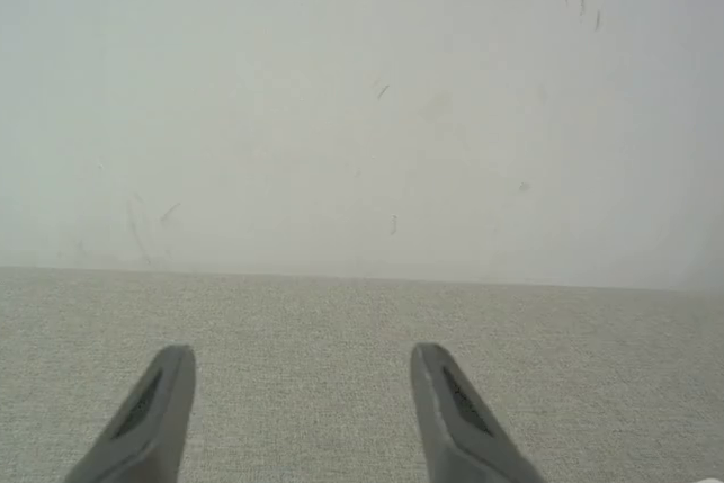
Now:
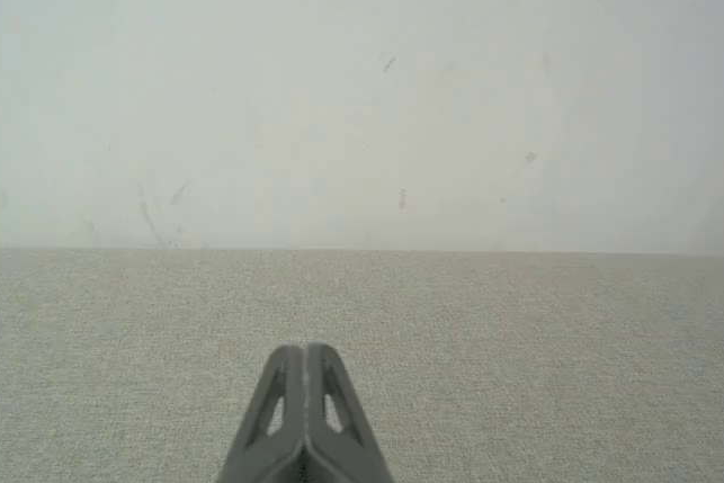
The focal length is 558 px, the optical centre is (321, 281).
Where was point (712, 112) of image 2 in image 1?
[708, 146]
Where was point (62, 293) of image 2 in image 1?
[37, 319]
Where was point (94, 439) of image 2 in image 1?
[51, 481]
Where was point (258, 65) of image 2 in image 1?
[250, 89]
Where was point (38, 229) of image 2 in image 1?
[25, 246]
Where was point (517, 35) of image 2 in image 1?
[511, 66]
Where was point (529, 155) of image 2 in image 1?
[522, 186]
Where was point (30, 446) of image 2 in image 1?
out of view
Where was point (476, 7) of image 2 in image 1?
[471, 37]
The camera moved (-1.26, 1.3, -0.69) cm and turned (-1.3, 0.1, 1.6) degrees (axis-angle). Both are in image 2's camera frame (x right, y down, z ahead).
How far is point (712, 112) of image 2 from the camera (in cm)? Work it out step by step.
Same point in image 1: (708, 146)
Lens distortion: too large to triangulate
Estimated depth ≈ 54.1 cm
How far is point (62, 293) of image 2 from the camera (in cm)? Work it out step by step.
Same point in image 1: (37, 319)
Lens distortion: small
With the camera's turn undone = (37, 319) rotated by (1.3, -0.1, -1.6) degrees = (37, 314)
Disparity in x = 37 - 62 = -25 px
Pixels from centre = 37 - 321 = -284 px
Depth = (focal length × move right - pixels from centre × move ahead) / disparity = (558 × (-1.26) - (-284) × (-0.69)) / (-25) = (-703.08 - 195.96) / (-25) = -899.04 / (-25) = 36.0 cm
